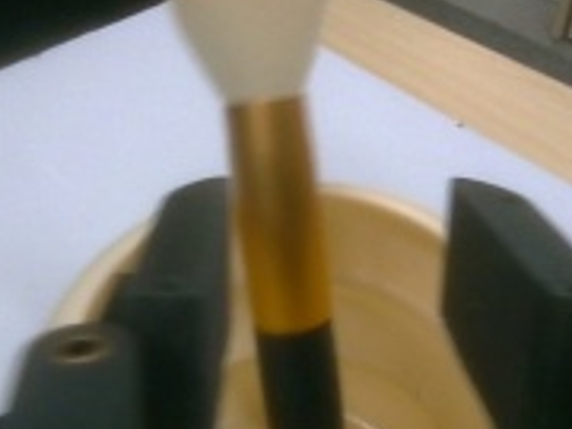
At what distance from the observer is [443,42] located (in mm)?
426

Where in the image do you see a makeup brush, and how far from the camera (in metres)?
(278,236), 0.112 metres

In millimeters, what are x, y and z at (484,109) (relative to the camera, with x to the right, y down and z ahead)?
(107, -57, 374)

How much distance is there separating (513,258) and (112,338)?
46 mm

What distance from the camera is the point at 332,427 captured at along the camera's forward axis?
0.123 m

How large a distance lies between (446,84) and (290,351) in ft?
0.999

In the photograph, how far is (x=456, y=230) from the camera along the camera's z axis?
99 millimetres

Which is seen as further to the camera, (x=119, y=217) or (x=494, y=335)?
(x=119, y=217)

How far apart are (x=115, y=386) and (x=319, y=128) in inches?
10.91

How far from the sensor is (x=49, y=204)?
29.5 centimetres

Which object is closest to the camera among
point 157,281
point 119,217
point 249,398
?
point 157,281

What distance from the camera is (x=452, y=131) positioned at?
330 millimetres

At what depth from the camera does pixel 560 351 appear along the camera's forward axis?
7.3 centimetres

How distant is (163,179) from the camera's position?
1.013 feet

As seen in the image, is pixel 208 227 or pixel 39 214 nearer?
pixel 208 227

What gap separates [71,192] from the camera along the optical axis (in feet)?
0.986

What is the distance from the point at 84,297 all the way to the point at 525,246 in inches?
2.86

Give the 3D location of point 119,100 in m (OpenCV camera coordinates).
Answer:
(-0.086, -0.059, 0.351)
